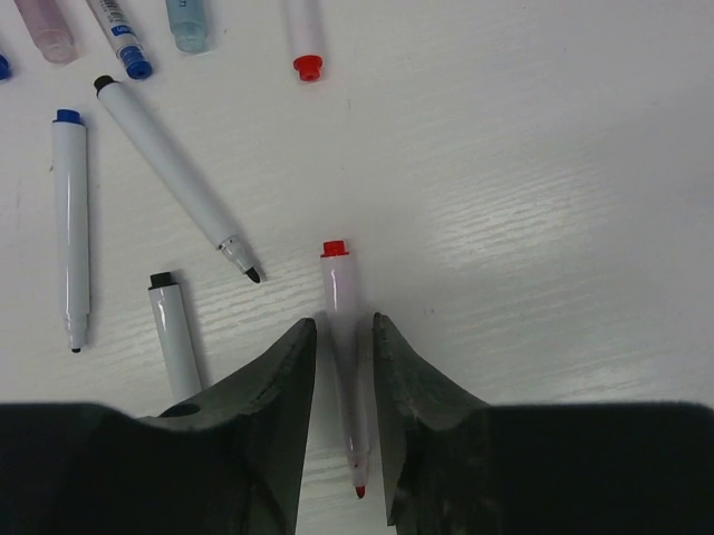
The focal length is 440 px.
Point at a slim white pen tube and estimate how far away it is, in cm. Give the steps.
Location: (68, 128)
Endpoints: (69, 109), (74, 351)
Span in the image = √((74 - 69)² + (351 - 109)²) = 242 px
Real span ≈ 8.5 cm
Distance from the camera = focal length · real span / span in the image = 440 · 8.5 / 242 = 15.5 cm
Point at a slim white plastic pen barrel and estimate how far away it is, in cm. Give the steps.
Location: (338, 266)
Endpoints: (334, 242), (365, 489)
Span in the image = √((365 - 334)² + (489 - 242)²) = 249 px
Real span ≈ 8.6 cm
Distance from the camera = focal length · real span / span in the image = 440 · 8.6 / 249 = 15.2 cm
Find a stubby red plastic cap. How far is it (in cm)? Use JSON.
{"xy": [308, 66], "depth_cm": 14.5}
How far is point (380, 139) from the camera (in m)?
0.15
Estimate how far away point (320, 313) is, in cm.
15.3
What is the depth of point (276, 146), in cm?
15.2
